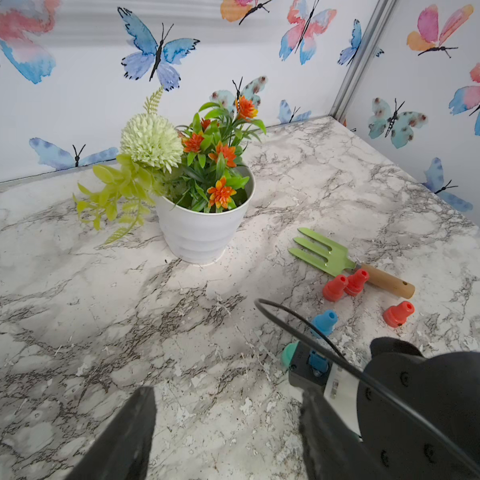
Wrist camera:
How far does the hand need to go straight ahead to be even with the flower pot at [197, 232]?
=> ~22.8 cm
What is the distance between the camera and the green fork at [333, 261]?
=> ~43.5 cm
left or right for the green fork at [333, 261]
=> right
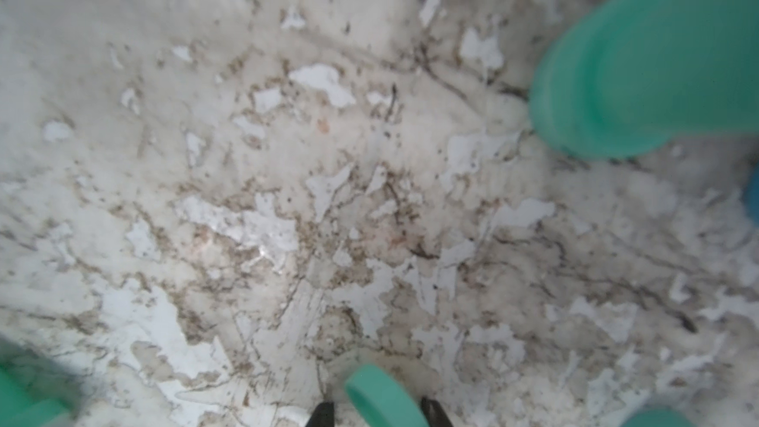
What is the distance between the camera and the green tube at [659, 69]?
=> ~4.1 cm
left or right for the green tube at [659, 69]
=> right
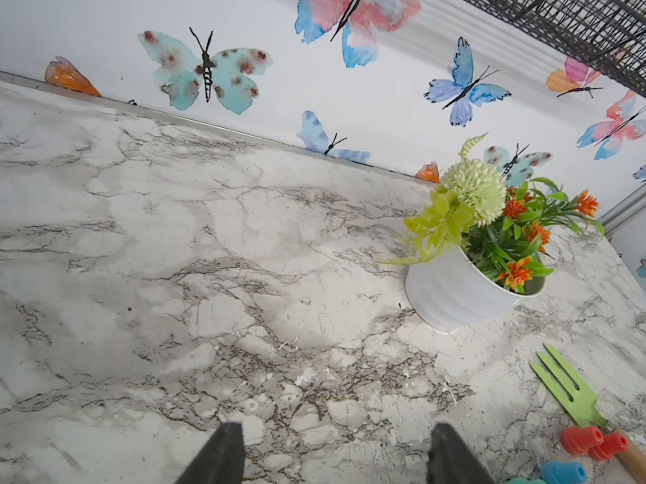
What is the distance between the camera and the flower pot at [455, 298]?
=> ~37.5 cm
left or right for the flower pot at [455, 298]
=> right
